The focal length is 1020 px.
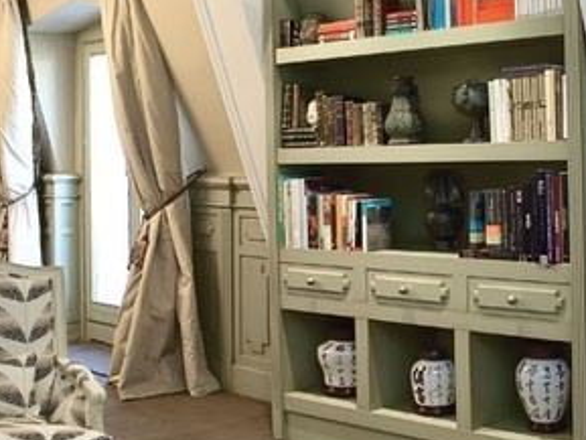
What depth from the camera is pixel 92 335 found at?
6692mm

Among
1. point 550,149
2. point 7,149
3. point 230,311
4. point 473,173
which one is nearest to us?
point 550,149

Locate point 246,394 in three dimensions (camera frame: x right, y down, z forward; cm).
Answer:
(-22, 85, 514)

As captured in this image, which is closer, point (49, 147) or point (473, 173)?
point (473, 173)

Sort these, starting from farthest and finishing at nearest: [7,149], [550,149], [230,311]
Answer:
[7,149] > [230,311] > [550,149]

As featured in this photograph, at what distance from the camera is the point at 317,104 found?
4047 mm

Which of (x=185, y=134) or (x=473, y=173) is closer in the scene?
(x=473, y=173)

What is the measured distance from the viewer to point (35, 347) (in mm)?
3412

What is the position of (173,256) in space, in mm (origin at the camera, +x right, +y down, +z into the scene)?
(-592, 181, 5353)

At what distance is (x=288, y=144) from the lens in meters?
4.16

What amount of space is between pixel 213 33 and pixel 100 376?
2.17 metres

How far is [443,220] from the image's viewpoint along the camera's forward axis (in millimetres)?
3738

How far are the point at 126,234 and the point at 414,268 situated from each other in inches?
124

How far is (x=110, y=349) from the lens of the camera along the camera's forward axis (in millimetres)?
6439

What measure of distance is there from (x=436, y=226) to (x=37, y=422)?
1.50 meters

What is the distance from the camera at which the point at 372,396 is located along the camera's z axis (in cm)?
389

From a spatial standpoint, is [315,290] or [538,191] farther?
[315,290]

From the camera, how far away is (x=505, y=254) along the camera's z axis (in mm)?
3403

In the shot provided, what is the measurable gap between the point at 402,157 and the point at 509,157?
0.46m

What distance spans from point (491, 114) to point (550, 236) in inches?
18.7

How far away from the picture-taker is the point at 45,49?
654 centimetres

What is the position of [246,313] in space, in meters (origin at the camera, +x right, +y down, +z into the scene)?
(-0.22, 0.46, 5.17)

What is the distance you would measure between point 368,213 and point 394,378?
0.64m
